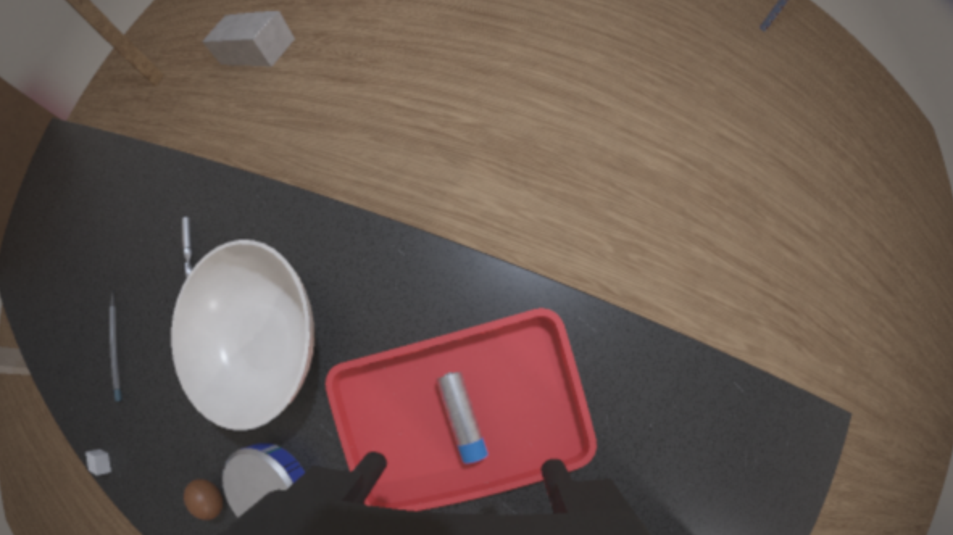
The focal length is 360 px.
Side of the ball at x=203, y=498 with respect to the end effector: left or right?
For the ball at x=203, y=498, it's left.
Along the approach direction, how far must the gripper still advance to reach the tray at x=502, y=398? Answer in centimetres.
That'd be 12.5 cm.
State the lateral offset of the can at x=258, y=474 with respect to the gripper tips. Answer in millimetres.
About 181 mm to the left.
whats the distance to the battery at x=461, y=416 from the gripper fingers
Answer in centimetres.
Something like 10.3 cm.
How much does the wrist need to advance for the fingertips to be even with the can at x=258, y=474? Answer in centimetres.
That'd be 8.2 cm.
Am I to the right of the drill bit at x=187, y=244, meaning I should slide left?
Yes
